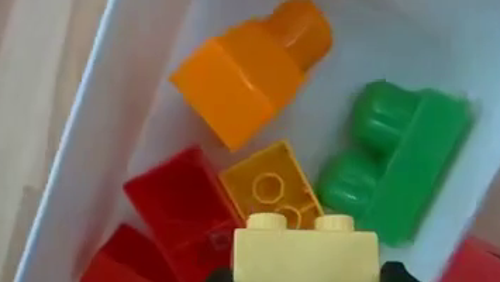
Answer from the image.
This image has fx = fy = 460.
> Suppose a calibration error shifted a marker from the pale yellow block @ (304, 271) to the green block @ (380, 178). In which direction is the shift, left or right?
right
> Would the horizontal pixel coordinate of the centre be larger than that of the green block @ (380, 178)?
no
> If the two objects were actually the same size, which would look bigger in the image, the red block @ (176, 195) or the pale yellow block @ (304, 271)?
the pale yellow block
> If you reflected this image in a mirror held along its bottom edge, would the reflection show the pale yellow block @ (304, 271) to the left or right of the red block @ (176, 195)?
right
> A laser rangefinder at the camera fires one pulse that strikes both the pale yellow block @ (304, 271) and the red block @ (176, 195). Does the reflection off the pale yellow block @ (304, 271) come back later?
no
